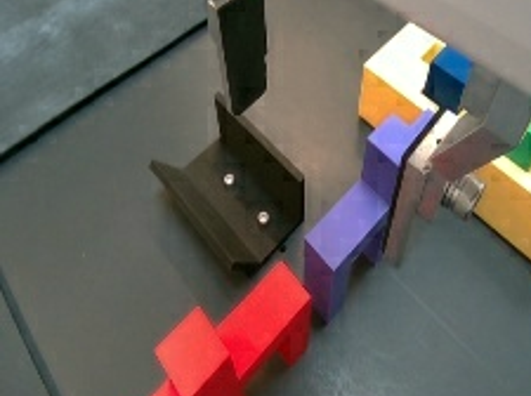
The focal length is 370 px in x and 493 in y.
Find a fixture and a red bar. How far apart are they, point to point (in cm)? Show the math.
Fixture: pixel (232, 192), depth ≈ 36.5 cm
Red bar: pixel (204, 385), depth ≈ 19.4 cm
Difference in the image plane ≈ 9.4 cm
Depth difference = 36.5 − 19.4 = 17.1 cm
Total distance = √(difference in the image plane² + depth difference²) = √(9.4² + 17.1²) = 19.5 cm
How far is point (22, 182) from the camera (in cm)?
37.6
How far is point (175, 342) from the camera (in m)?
0.201
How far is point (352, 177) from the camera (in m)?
0.381
